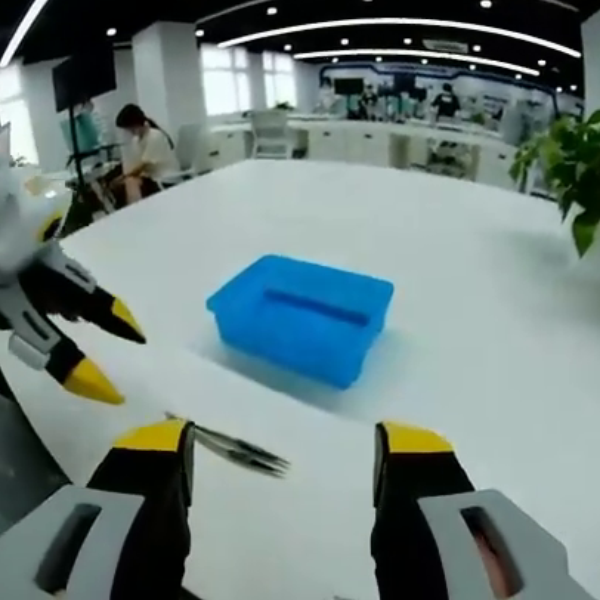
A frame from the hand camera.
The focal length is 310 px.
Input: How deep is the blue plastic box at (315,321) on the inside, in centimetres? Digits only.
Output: 5.0
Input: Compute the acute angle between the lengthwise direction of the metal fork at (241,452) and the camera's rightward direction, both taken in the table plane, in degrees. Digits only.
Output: 24
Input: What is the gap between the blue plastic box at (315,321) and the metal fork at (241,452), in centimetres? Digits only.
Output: 8.2
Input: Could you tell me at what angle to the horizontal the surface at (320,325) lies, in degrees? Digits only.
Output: 1
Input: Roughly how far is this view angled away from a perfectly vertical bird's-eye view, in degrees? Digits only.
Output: 54
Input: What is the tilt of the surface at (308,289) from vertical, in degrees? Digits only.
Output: 11
